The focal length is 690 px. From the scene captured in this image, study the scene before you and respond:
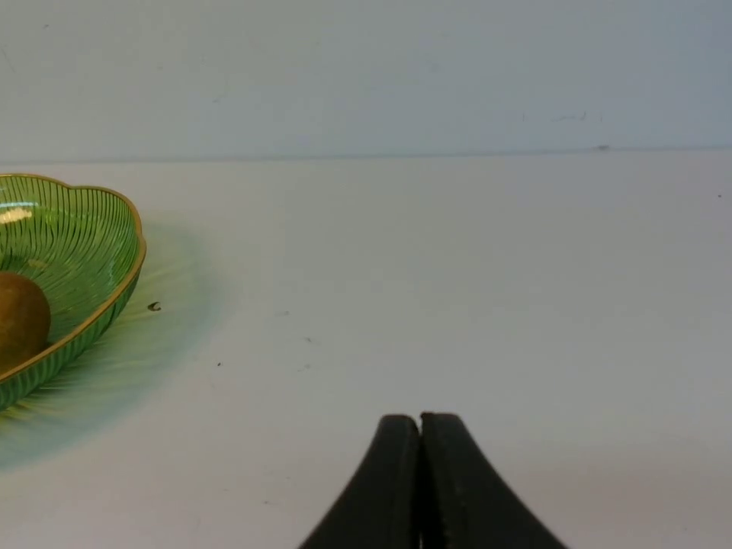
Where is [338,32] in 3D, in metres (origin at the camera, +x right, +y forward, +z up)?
(-0.020, 0.517, 0.179)

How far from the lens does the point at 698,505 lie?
26.7 cm

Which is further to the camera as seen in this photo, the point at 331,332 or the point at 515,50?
the point at 515,50

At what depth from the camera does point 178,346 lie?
0.38 m

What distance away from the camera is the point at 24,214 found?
46.4 centimetres

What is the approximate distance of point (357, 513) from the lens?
8.3cm

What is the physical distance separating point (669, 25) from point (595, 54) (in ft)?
0.18

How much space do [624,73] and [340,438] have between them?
0.37m

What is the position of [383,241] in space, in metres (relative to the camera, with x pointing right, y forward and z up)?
(0.011, 0.457, 0.022)

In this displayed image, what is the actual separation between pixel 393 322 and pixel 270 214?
0.518 ft

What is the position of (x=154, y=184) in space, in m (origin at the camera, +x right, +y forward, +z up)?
(-0.165, 0.553, 0.071)

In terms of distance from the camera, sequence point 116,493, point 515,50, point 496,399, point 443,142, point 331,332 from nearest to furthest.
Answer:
point 116,493 → point 496,399 → point 331,332 → point 515,50 → point 443,142

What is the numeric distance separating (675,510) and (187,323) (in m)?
0.26

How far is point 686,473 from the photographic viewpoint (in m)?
0.28

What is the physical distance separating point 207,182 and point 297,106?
9.3 cm

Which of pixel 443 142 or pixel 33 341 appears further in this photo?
pixel 443 142

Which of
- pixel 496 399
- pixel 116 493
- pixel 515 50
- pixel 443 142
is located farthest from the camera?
pixel 443 142

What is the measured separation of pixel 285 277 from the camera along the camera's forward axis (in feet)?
1.40

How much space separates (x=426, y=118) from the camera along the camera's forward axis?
0.55 m

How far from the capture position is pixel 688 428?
0.988ft

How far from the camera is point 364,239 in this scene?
46.0 centimetres

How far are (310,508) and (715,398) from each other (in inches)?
7.55

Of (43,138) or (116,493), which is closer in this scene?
(116,493)
